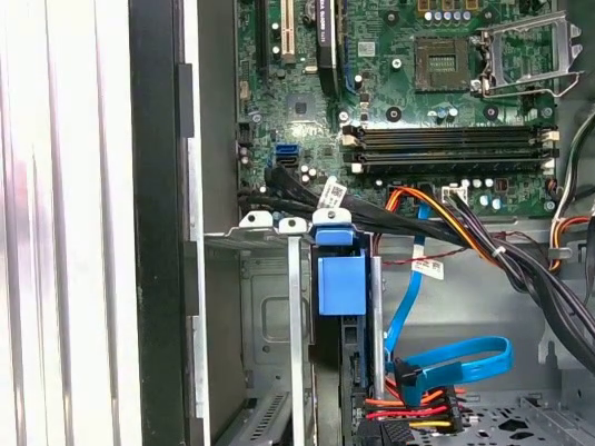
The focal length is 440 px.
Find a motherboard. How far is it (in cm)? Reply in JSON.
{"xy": [357, 89], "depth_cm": 33.9}
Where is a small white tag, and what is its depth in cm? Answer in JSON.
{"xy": [335, 191], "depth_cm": 26.6}
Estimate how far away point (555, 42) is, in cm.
32.4
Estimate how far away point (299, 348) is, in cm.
20.2
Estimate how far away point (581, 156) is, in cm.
34.7
